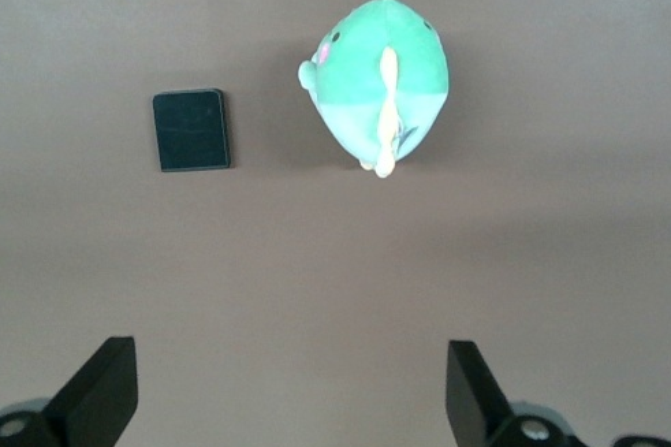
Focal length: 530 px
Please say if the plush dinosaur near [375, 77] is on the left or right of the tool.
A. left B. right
B. right

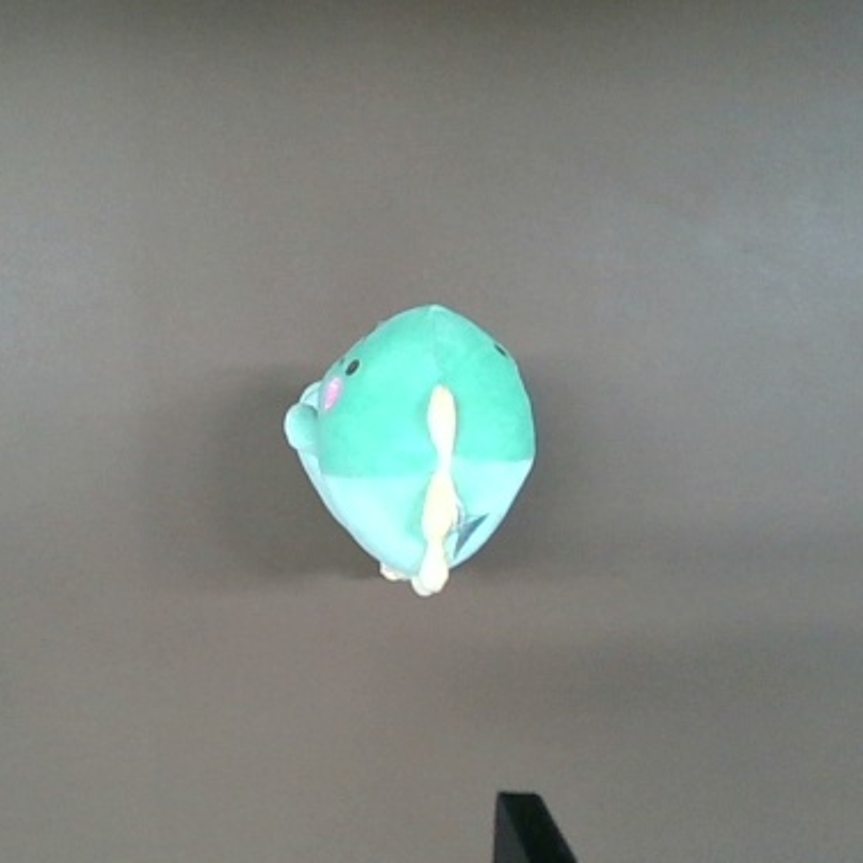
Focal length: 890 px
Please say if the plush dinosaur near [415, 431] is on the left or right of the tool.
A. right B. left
A. right

